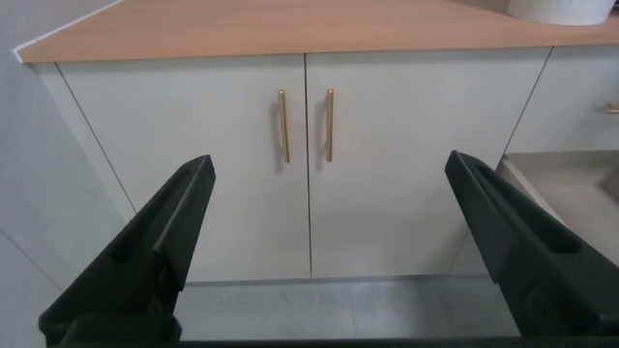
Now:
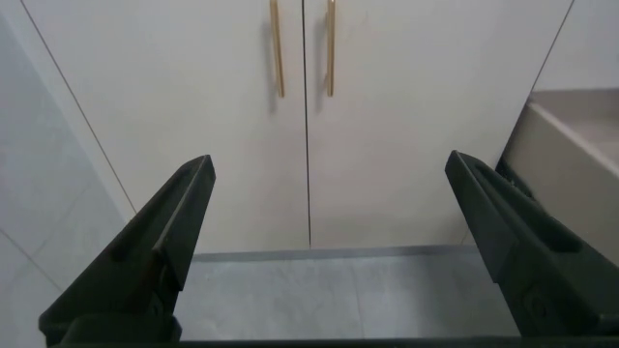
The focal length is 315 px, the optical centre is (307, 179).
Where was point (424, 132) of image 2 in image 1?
[411, 185]
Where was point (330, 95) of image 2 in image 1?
[329, 160]
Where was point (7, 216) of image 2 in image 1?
[56, 268]
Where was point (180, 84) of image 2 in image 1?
[199, 149]
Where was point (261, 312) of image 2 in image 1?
[266, 334]
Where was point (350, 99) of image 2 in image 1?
[346, 160]
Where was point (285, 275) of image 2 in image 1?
[288, 297]
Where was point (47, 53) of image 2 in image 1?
[86, 126]
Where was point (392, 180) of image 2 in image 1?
[384, 222]
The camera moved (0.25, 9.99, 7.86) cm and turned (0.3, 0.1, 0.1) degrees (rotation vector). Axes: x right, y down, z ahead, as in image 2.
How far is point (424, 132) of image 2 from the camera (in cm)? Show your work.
In image 1: (411, 185)
Lens distortion: small
Without the rotation = (411, 185) rotated by (-0.3, -0.1, -0.1) degrees = (410, 186)
Shift in y = 186 - 132 = 54 px
Pixels from centre = 186 - 179 = 7 px
Depth = (focal length * move down - pixels from centre * move ahead) / shift = (315 * 9.99 - 7 * 7.86) / 54 = (3146.85 - 55.02) / 54 = 3091.83 / 54 = 57.3 cm
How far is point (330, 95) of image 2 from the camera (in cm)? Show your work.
In image 1: (329, 160)
Lens distortion: small
Without the rotation = (329, 160) rotated by (-0.3, -0.1, -0.1) degrees = (328, 162)
Shift in y = 162 - 95 = 67 px
Pixels from centre = 162 - 179 = -17 px
Depth = (focal length * move down - pixels from centre * move ahead) / shift = (315 * 9.99 - (-17) * 7.86) / 67 = (3146.85 - (-133.62)) / 67 = 3280.47 / 67 = 49.0 cm
